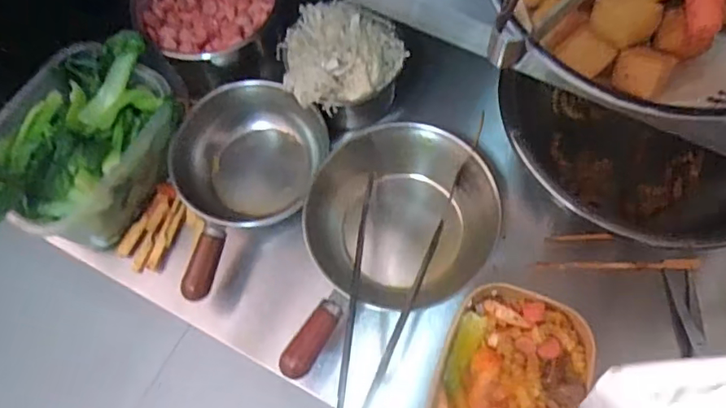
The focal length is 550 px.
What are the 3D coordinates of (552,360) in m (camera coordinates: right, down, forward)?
(0.162, 0.134, 0.469)

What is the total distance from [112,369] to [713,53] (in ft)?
4.546

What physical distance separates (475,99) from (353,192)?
0.201 metres

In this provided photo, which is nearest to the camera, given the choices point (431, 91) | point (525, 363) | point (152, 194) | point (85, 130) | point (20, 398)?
point (525, 363)

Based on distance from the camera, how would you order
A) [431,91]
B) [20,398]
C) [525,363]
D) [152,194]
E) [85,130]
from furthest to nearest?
[20,398]
[431,91]
[152,194]
[85,130]
[525,363]

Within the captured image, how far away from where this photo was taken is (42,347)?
4.452ft

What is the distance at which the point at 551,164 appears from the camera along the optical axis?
0.601 metres

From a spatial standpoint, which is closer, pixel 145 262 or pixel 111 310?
pixel 145 262

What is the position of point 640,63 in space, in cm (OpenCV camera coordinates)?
(16.3, -8.3, 31.6)

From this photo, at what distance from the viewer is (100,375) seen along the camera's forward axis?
134.4 cm

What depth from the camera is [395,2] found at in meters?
0.439

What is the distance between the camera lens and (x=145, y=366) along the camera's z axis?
1.336 metres

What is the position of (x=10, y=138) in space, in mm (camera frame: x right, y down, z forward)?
(-347, -65, 555)

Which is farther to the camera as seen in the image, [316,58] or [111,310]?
[111,310]

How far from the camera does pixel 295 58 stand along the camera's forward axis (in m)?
0.572

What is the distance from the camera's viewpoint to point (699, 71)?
0.335 metres

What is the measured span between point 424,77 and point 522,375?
36.7 cm

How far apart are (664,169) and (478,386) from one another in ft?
1.053

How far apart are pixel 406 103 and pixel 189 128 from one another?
10.03 inches

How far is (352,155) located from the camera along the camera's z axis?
561 mm

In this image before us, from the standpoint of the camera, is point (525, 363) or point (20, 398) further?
point (20, 398)

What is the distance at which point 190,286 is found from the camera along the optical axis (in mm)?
518

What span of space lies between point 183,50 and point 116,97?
0.082 m
